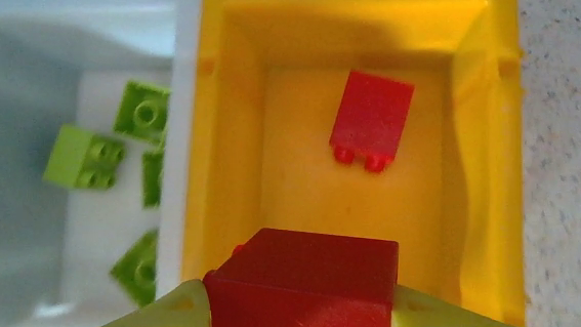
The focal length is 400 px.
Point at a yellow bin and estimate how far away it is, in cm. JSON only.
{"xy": [280, 45], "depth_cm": 19.6}
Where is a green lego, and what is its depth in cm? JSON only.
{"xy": [84, 160], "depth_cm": 21.5}
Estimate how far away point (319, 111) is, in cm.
22.5
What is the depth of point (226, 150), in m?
0.171
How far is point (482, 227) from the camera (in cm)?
14.7
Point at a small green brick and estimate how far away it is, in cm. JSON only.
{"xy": [141, 119], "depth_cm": 22.0}
